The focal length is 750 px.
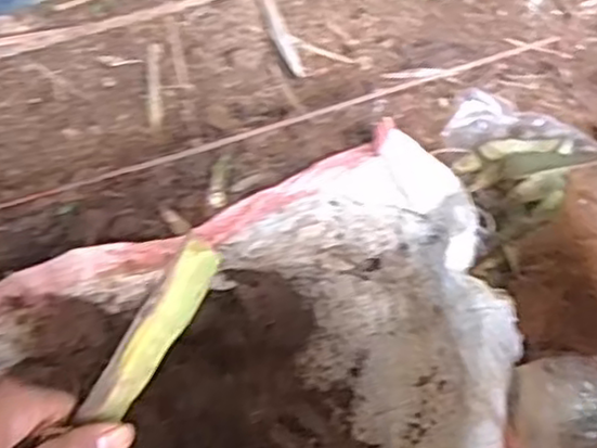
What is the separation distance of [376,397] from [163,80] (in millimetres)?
534

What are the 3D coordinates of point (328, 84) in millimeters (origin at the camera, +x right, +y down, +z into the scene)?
(42, -190, 1020)

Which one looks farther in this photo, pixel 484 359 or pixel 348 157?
pixel 348 157

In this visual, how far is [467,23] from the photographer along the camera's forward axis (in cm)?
107.1

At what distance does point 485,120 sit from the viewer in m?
0.968

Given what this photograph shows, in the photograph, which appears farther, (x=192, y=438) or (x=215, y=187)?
(x=215, y=187)

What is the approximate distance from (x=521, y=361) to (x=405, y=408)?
0.127 metres

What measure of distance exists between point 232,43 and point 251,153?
0.694 feet

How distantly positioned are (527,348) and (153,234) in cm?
45.3

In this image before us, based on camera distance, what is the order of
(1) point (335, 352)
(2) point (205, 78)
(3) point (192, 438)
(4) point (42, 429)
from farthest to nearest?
(2) point (205, 78) → (1) point (335, 352) → (3) point (192, 438) → (4) point (42, 429)

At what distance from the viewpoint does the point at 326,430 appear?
726 millimetres

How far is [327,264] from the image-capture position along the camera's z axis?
0.863 metres

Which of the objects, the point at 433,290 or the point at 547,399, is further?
the point at 433,290

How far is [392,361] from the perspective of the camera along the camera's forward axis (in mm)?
785

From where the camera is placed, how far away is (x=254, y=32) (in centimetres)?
108.3

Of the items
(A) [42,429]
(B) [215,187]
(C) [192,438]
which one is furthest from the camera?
(B) [215,187]

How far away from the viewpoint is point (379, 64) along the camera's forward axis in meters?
1.035

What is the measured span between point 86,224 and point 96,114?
7.15 inches

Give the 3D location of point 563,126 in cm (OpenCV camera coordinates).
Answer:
(35.0, -12.9, 96.7)

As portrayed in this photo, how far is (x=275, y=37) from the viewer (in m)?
1.060

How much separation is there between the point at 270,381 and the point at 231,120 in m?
0.374

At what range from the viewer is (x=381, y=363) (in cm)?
78.9

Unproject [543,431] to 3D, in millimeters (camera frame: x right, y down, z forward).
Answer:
(235, 199, 711)
